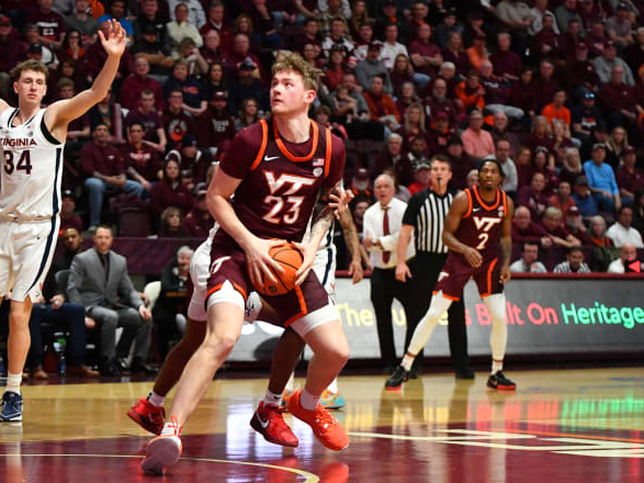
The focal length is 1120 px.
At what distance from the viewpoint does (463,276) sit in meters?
11.2

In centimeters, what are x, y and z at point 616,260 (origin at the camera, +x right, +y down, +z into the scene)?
(425, 28, 1620)

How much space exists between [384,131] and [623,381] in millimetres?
6870

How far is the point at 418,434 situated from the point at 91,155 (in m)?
8.56

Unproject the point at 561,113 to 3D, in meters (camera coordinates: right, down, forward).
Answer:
(4.47, -2.39, 20.94)

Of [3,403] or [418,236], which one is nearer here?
[3,403]

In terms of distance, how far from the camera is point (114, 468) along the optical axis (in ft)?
17.4

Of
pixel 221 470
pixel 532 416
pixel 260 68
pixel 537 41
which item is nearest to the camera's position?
pixel 221 470

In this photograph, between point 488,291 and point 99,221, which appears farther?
point 99,221

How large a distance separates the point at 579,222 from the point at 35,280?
11518 mm

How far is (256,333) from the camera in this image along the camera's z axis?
13.0 m

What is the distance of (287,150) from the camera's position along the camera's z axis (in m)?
5.70

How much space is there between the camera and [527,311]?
1452cm

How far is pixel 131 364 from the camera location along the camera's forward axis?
41.2ft

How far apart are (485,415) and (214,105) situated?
29.8ft

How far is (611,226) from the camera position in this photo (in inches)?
703

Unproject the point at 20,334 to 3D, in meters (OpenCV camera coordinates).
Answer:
(-2.01, 0.62, 7.44)

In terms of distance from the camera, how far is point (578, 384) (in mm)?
11494

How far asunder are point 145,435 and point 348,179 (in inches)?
389

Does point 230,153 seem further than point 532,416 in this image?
No

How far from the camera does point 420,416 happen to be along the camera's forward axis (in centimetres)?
815

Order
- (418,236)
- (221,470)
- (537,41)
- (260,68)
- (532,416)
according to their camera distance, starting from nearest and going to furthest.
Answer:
(221,470) < (532,416) < (418,236) < (260,68) < (537,41)

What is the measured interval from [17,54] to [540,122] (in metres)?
9.15
